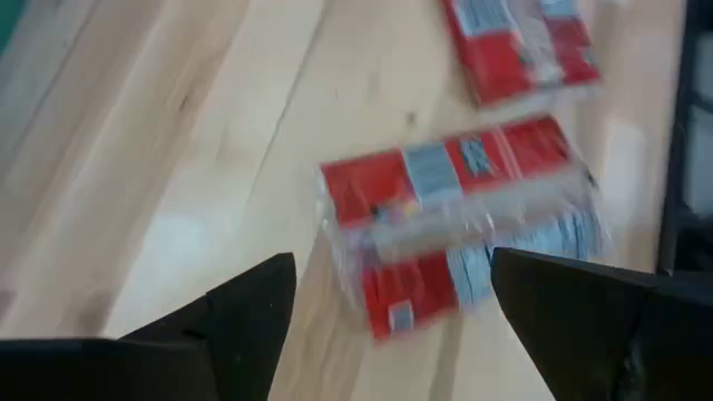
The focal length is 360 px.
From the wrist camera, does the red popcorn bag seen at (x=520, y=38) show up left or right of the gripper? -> right
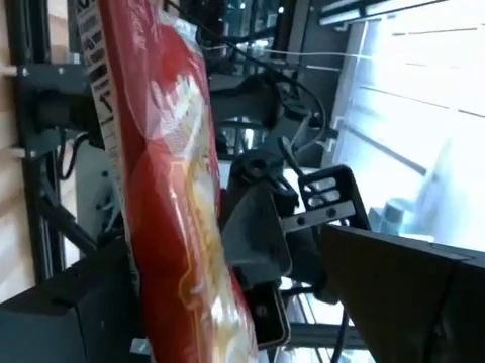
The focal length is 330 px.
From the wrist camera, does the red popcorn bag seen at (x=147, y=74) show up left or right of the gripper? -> left
